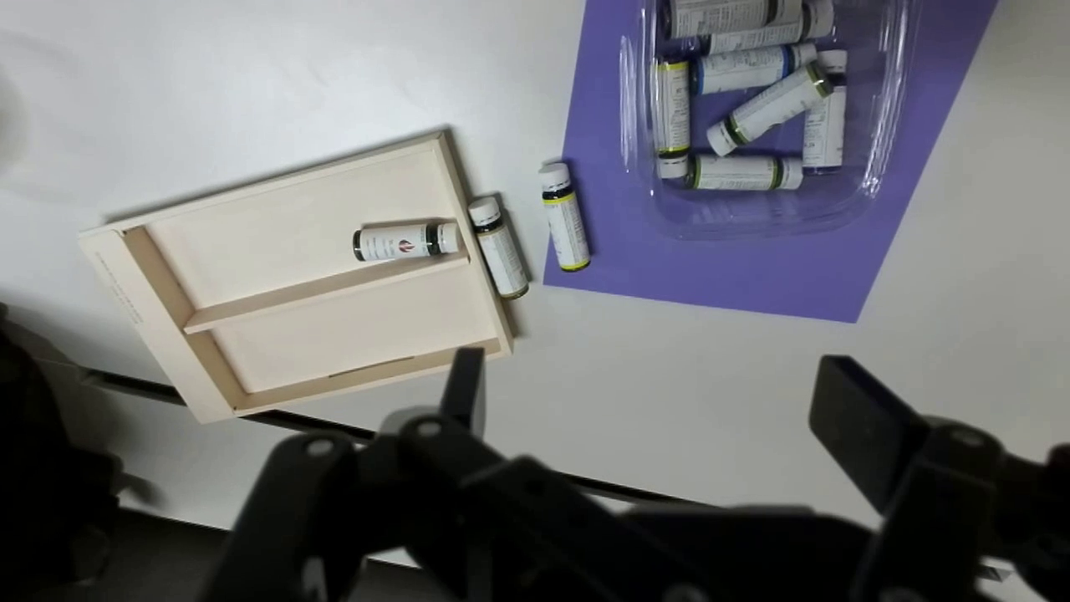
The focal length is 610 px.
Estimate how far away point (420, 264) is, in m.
0.465
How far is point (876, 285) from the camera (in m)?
0.491
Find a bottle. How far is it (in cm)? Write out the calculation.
Location: (491, 231)
Edges: (480, 197), (516, 297)
Span in the image = √((516 − 480)² + (297 − 197)²) = 106 px
Physical span ≈ 8.1 cm
Depth = focal length × physical span ÷ span in the image = 610 × 8.1 ÷ 106 = 46.6 cm
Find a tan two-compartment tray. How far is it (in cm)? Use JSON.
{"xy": [277, 323], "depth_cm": 51.1}
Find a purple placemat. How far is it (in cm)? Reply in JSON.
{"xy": [804, 277], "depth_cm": 48.5}
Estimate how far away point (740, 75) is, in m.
0.392
